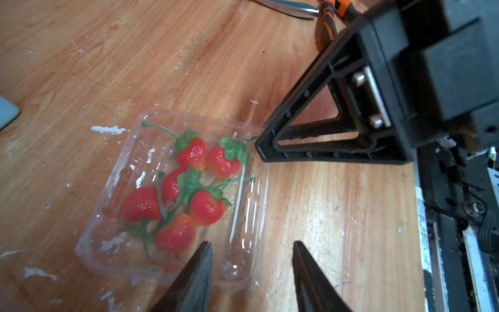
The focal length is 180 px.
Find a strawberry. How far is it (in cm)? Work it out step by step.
Location: (175, 238)
Edges: (167, 225), (189, 247)
Size in pixels = √((189 - 167)² + (247 - 225)²) = 31 px
Physical size ≈ 2.2 cm
Distance = focal length × physical size / size in pixels = 180 × 2.2 / 31 = 12.8 cm
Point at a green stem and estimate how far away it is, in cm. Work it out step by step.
Location: (146, 125)
Edges: (142, 123), (178, 135)
Size in pixels = √((178 - 142)² + (135 - 123)²) = 38 px
Physical size ≈ 3.6 cm
Distance = focal length × physical size / size in pixels = 180 × 3.6 / 38 = 17.1 cm
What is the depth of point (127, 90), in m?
0.17
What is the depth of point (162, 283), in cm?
11.8
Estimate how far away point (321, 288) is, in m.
0.06
